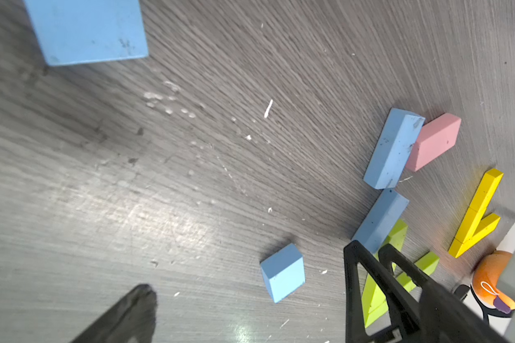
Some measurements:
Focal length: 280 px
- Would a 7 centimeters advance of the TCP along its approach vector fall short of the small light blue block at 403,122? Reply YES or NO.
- YES.
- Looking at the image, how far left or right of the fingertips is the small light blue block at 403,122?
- 8.9 centimeters right.
